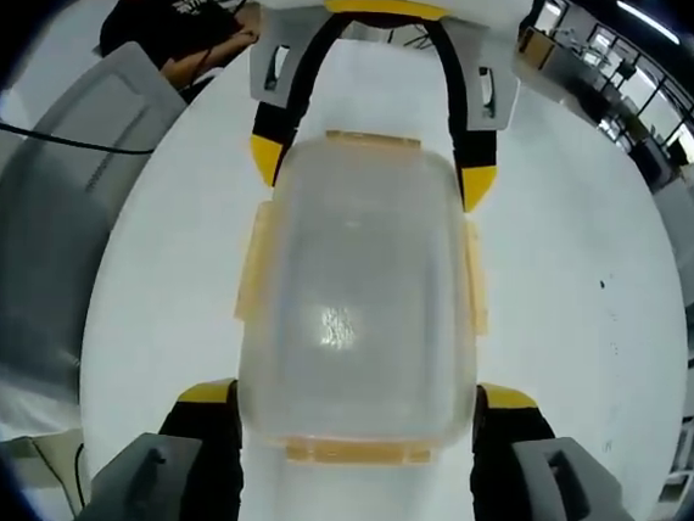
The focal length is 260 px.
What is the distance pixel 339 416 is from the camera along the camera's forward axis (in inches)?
3.92

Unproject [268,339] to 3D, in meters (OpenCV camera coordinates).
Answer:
(-0.036, 0.036, 0.111)

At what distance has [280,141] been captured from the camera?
126 mm

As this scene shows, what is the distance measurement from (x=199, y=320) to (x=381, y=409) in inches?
5.94

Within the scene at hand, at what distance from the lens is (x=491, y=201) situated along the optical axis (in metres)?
0.231

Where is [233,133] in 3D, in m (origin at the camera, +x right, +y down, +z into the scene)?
(-0.133, -0.151, 0.256)

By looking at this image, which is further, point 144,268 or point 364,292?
point 144,268

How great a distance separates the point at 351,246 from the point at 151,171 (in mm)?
285

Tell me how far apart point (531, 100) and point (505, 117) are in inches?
20.00

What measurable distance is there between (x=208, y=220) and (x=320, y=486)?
0.770 ft

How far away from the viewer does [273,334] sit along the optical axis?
0.112 meters

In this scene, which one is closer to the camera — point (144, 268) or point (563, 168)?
point (144, 268)

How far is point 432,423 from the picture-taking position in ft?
0.318

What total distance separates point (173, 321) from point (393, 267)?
0.176 metres

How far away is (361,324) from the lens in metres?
0.115

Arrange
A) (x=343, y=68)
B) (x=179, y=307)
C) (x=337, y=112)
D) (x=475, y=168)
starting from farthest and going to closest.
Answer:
(x=343, y=68), (x=337, y=112), (x=179, y=307), (x=475, y=168)

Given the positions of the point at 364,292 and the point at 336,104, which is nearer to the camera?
the point at 364,292

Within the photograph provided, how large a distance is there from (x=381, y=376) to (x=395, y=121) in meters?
0.276

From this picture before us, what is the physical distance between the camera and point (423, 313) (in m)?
0.116

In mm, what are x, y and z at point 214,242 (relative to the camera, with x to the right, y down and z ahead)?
(-112, -16, 199)

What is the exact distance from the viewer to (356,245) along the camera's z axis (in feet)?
0.423

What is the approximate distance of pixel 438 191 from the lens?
0.139 meters

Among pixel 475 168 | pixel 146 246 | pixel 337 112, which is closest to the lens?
pixel 475 168
